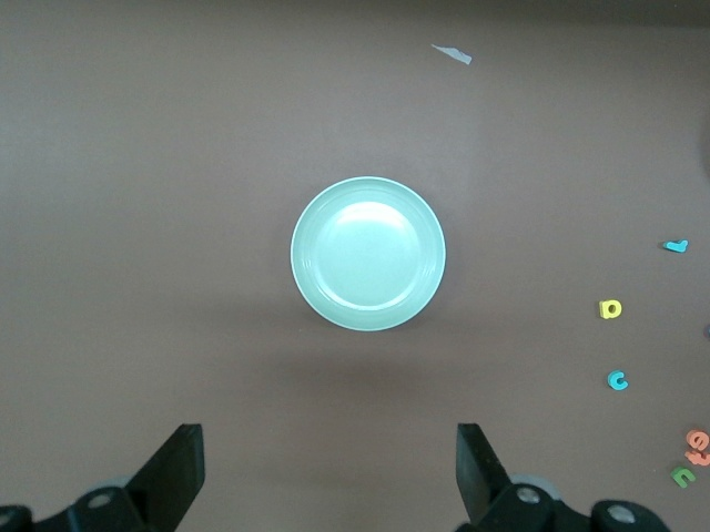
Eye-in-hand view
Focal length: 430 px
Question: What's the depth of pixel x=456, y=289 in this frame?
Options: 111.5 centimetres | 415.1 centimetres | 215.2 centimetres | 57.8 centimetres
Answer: 57.8 centimetres

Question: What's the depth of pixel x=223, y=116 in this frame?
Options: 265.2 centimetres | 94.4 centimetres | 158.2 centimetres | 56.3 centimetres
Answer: 56.3 centimetres

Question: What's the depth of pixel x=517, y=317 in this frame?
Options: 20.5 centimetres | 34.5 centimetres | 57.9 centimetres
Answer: 57.9 centimetres

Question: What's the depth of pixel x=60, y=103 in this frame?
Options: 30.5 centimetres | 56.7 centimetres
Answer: 56.7 centimetres

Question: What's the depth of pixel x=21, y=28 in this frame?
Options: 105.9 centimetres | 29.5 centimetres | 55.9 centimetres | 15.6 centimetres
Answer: 55.9 centimetres

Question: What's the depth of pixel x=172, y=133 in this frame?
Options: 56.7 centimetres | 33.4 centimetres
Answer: 56.7 centimetres

